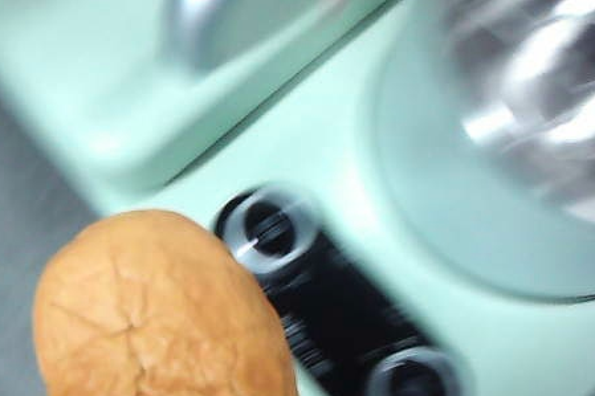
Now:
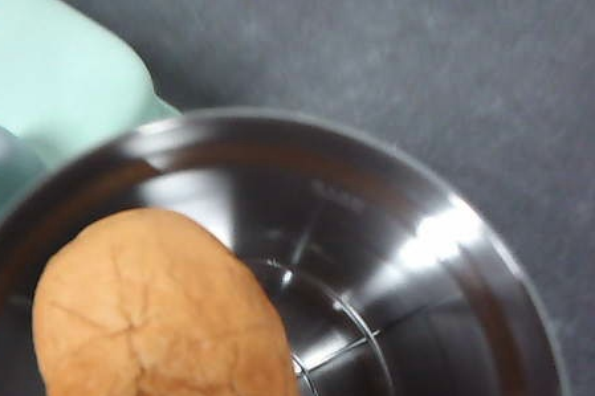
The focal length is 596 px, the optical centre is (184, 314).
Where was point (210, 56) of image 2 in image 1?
out of view
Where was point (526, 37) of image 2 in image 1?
out of view
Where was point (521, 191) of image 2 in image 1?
out of view
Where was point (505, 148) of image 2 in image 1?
out of view
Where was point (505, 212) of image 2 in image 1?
out of view
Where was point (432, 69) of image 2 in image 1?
out of view
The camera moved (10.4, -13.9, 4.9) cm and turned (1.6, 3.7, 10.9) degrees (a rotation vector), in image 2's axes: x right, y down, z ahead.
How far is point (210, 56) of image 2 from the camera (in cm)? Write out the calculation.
Same point in image 1: out of view, so can't triangulate
Estimated depth: about 33.6 cm
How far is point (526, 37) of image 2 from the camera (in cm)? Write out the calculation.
Same point in image 1: out of view, so can't triangulate
Estimated depth: about 32.5 cm
